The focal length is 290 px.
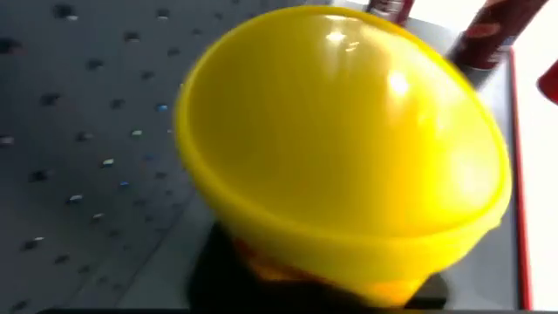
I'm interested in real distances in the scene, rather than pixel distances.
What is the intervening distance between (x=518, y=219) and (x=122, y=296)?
35.4 cm

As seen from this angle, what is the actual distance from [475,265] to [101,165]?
293 millimetres

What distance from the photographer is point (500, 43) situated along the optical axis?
367 millimetres

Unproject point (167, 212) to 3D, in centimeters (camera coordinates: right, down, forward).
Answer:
(-9.3, 4.2, 24.0)

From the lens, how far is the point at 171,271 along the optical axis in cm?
23.2

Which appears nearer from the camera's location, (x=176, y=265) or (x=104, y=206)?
(x=104, y=206)

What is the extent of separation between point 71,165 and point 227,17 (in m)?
0.16

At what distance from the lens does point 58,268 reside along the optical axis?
16.2cm

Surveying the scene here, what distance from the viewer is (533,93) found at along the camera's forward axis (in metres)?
0.38

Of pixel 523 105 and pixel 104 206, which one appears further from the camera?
pixel 523 105

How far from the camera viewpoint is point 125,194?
0.19 m

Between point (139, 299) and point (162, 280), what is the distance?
2.1cm

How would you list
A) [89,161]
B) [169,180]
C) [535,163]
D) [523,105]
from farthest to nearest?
[523,105] > [535,163] > [169,180] > [89,161]

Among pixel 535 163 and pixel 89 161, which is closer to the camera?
pixel 89 161

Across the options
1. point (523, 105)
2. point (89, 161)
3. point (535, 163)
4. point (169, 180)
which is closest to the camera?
point (89, 161)

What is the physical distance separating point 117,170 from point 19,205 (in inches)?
2.04

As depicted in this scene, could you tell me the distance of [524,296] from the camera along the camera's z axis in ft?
0.75

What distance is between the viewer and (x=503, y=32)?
35.6cm

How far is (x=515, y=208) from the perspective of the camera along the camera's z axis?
0.902ft

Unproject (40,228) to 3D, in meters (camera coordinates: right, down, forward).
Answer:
(-0.120, 0.033, 0.143)

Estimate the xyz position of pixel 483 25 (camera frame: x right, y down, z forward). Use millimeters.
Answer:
(262, -174, 362)

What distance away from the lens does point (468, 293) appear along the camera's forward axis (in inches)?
8.98

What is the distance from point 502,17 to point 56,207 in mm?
479
